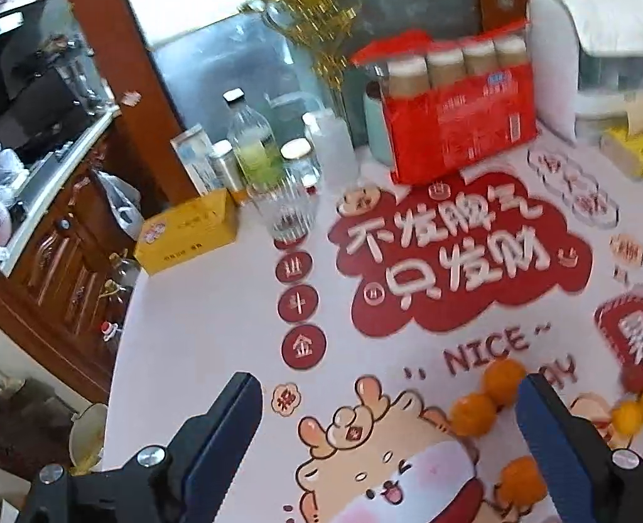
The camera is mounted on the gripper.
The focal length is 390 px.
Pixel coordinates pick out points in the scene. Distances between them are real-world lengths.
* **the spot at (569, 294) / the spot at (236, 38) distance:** 65.2 centimeters
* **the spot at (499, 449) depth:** 29.7 centimeters
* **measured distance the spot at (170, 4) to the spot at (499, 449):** 78.9 centimeters
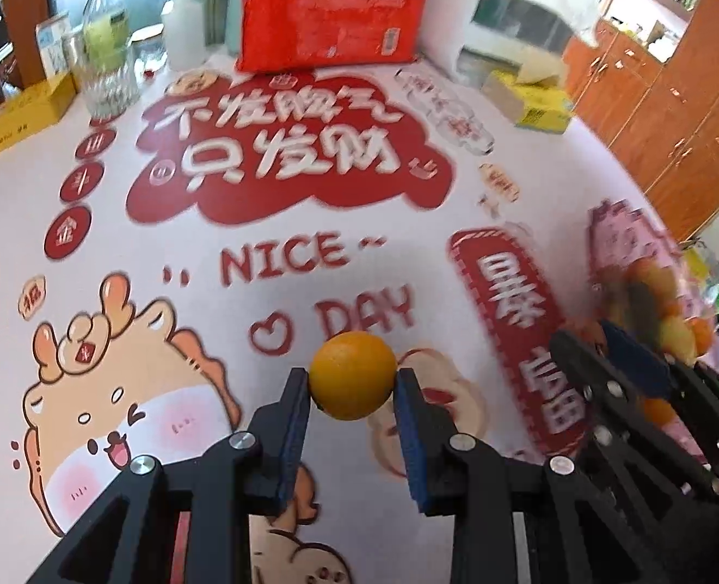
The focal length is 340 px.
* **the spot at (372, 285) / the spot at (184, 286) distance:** 13.4 centimeters
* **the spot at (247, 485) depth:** 6.4 centimeters
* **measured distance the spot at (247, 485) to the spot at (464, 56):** 58.0 centimeters
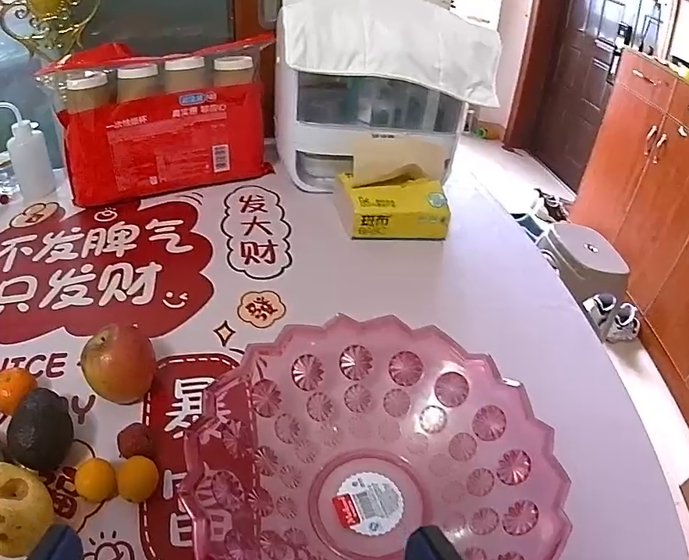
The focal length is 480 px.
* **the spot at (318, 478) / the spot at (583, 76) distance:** 316.1 centimeters
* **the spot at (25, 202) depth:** 63.6 centimeters
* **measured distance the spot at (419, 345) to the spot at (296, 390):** 11.2 centimeters
